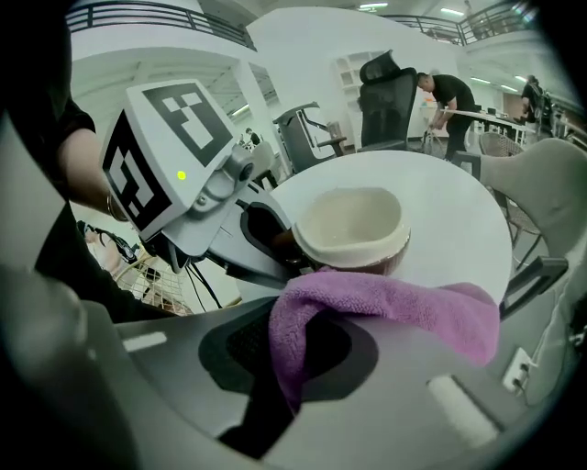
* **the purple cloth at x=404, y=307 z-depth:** 6 cm
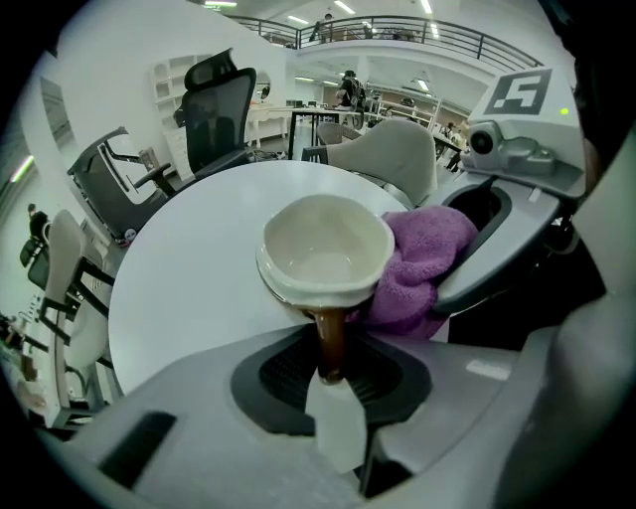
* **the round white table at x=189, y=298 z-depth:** 13 cm
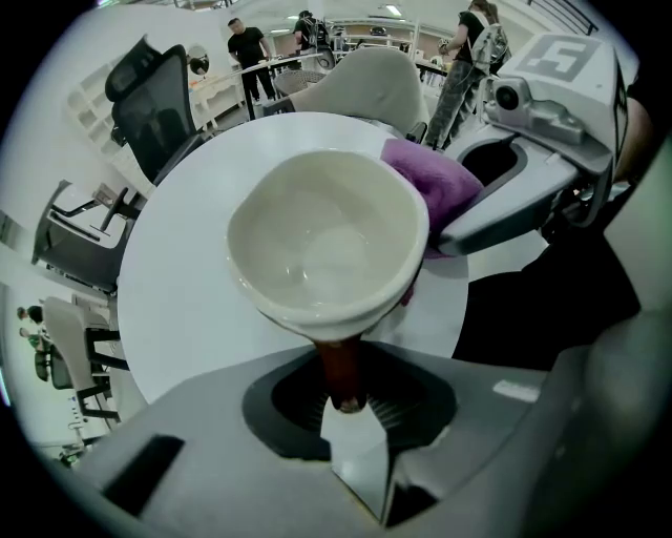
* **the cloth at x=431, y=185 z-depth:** 8 cm
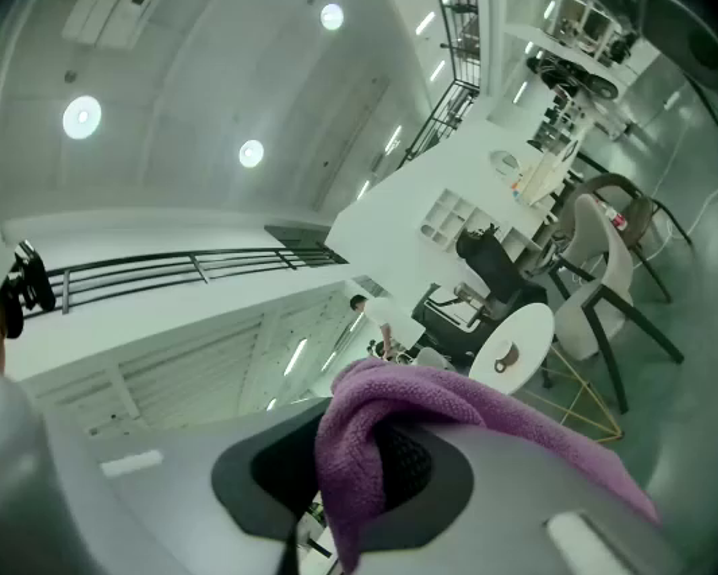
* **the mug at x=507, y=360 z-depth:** 65 cm
